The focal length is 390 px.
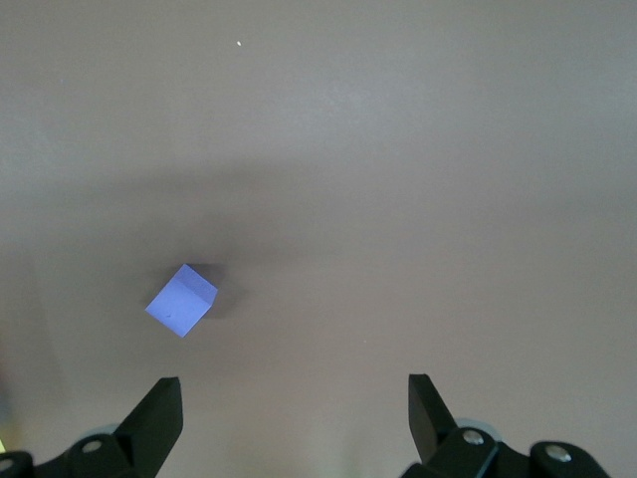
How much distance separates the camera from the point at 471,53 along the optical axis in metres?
0.505

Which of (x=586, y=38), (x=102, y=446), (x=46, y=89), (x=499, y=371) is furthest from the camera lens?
(x=499, y=371)

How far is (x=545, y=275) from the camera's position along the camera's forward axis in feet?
1.961

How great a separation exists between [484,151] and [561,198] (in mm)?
146

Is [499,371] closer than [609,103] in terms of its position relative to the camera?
No

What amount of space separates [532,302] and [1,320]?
0.787 meters

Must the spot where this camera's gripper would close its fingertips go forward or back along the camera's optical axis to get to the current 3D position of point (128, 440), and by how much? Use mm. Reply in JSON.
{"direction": "back", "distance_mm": 52}

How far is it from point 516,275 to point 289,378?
387 mm

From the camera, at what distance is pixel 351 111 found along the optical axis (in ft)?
1.669

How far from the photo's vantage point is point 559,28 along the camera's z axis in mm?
507

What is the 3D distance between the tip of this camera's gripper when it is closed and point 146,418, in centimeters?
6.3

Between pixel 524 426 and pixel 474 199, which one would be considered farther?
pixel 524 426

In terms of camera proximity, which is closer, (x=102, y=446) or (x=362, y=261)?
(x=102, y=446)

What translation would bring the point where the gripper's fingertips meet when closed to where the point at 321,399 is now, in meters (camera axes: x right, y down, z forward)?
(0.013, 0.197, 0.453)

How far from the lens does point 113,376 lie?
57.1 cm

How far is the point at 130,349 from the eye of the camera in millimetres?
563

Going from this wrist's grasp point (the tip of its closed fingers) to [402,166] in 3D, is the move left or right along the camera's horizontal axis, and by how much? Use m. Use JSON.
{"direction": "right", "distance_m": 0.124}

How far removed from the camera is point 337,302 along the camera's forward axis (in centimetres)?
57.6

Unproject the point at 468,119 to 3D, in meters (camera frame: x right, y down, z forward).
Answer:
(0.202, -0.166, 0.526)

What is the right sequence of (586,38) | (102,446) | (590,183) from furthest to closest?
(590,183)
(586,38)
(102,446)

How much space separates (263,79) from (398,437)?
0.601 metres

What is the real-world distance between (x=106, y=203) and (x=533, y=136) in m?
0.595

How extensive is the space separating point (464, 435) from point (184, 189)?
18.92 inches

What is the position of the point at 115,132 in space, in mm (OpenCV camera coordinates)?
(-261, -136, 487)

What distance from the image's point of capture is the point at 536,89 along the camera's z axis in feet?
1.720

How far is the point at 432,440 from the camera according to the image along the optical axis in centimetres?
11.7

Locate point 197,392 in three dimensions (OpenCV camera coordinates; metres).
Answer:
(-0.190, 0.236, 0.592)
